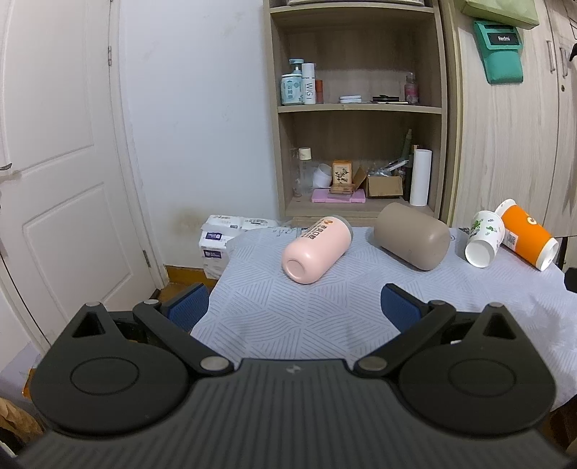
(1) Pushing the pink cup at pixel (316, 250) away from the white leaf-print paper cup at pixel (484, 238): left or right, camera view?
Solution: left
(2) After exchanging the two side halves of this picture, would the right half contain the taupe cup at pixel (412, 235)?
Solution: no
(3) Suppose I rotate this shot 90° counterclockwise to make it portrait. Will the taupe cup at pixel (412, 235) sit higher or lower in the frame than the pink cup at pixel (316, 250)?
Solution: higher
